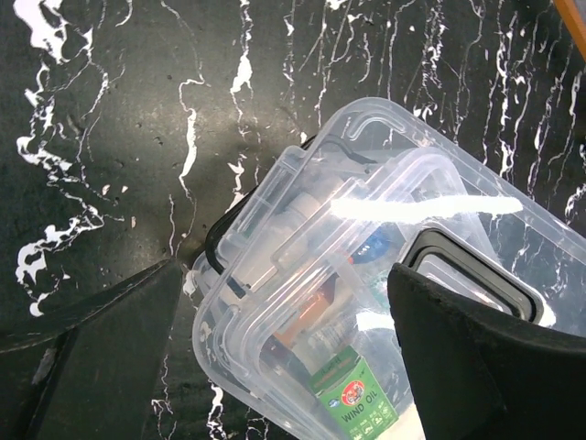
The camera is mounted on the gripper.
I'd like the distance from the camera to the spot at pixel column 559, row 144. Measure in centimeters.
It's about 44.3 centimeters away.
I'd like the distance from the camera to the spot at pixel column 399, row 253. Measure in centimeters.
It's about 19.1 centimeters away.
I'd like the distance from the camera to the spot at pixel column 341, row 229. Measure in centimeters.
It's about 17.7 centimeters away.
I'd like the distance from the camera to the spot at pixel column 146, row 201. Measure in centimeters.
It's about 25.3 centimeters away.
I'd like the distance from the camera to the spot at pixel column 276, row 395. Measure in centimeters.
It's about 17.8 centimeters away.
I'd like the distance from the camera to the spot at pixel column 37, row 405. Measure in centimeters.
It's about 6.5 centimeters away.
